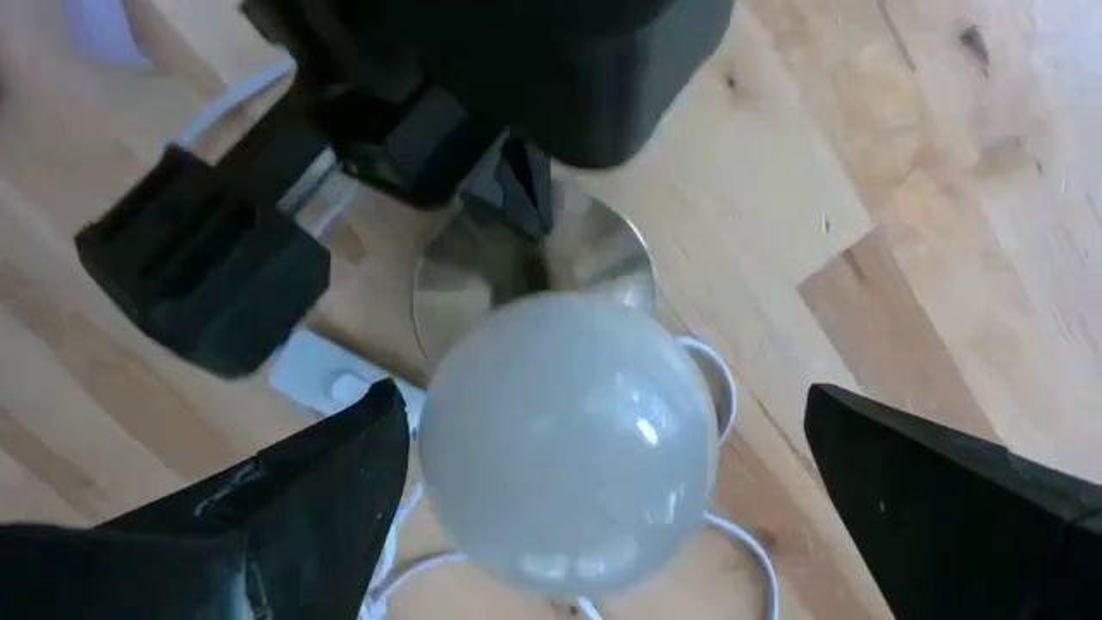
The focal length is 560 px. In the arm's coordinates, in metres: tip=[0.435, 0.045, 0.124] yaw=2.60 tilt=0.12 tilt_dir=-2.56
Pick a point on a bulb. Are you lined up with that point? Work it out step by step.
Bulb: at (569, 440)
Going straight down, the gripper lands at: (611, 407)
Error right in the image ≈ -0.009 m
Error up in the image ≈ 0.002 m
Image right, in the arm's axes = (cos(yaw), sin(yaw)) = (cos(2.60), sin(2.60)) = (-0.857, 0.516)
Image up, in the arm's axes = (-sin(yaw), cos(yaw)) = (-0.516, -0.857)
Move = error right × image right + error up × image up = -0.009 × (-0.857, 0.516) + 0.002 × (-0.516, -0.857) = (0.007, -0.006) m
Goal = tip + move = (0.435, 0.045) + (0.007, -0.006) = (0.442, 0.039) m
Length of the move = √(0.007² + (-0.006)²) = 0.009 m
Lined up (within 0.02 m)? 0.009 < 0.02, so yes
